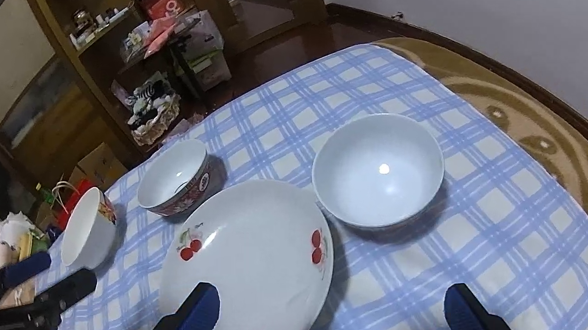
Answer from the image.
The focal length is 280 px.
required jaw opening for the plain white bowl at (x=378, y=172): 11.2 centimeters.
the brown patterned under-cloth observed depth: 25.5 centimeters.
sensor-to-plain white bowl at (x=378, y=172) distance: 26.6 centimeters.
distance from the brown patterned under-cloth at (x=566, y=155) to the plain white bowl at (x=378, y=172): 24.7 centimeters.
